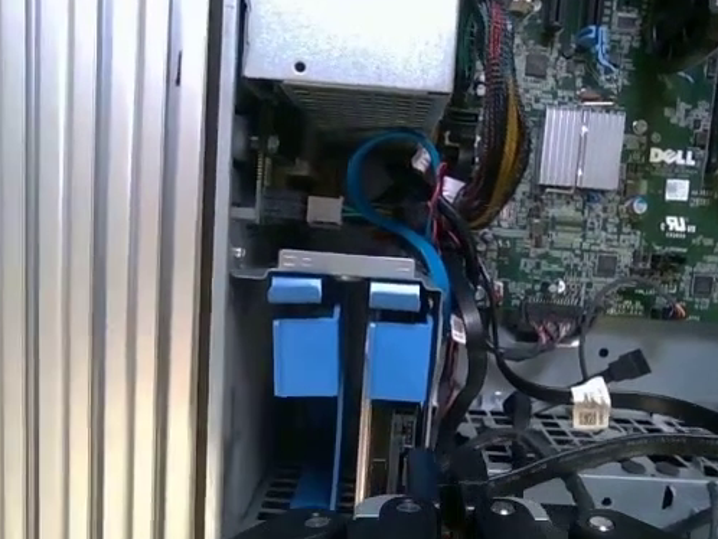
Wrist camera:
Query: From the camera's point of view, which is nearer: the perforated cage @ (656, 477) or the disk @ (400, 362)?
A) the perforated cage
B) the disk
Result: B)
Query: Estimate, in the real 3D scene, the distance from the perforated cage @ (656, 477) to the spot at (622, 185).
A) 156 mm
B) 229 mm
Result: A)
Query: How far does the spot at (208, 265) lie from the point of view of this shot?
A) 173 mm
B) 291 mm
Result: A)
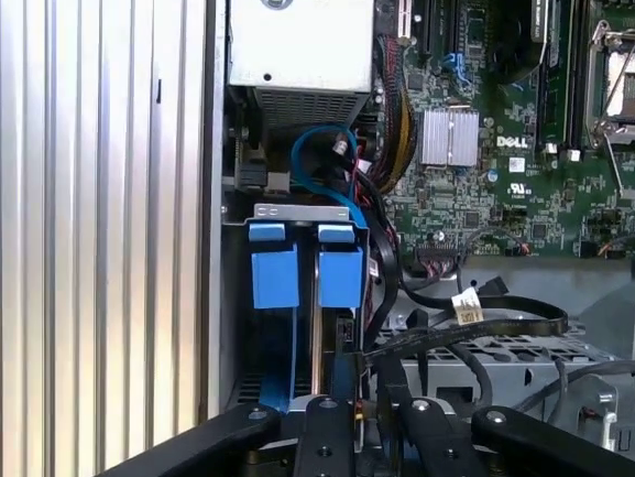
Query: From the camera's point of view, which is nearer: the perforated grey cage @ (495, 358) or the green motherboard @ (506, 162)?
A) the green motherboard
B) the perforated grey cage
Result: B)
Query: Estimate, in the real 3D scene, the distance from the spot at (236, 261) to the perforated grey cage @ (495, 358).
A) 181 mm
B) 615 mm
C) 334 mm
D) 1132 mm
Result: A)
Query: How far does the spot at (547, 47) lie from the point of view of this shot?
A) 116 mm
B) 69 mm
C) 329 mm
D) 195 mm
Result: C)
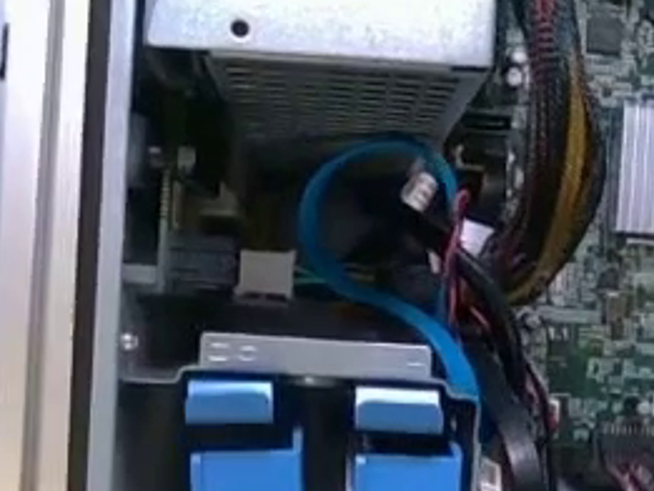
Query: From the camera's point of view, which is nearer: the spot at (264, 234) or the spot at (169, 289)?
A) the spot at (169, 289)
B) the spot at (264, 234)
Result: A)
Query: Estimate, in the real 3D scene, the distance from the spot at (48, 63) to the spot at (134, 156).
A) 94 mm
B) 179 mm
Result: B)
Query: How far does the spot at (134, 156) lie from the point of view of this shot?
A) 185 mm
B) 402 mm
C) 85 mm
D) 874 mm
Result: A)
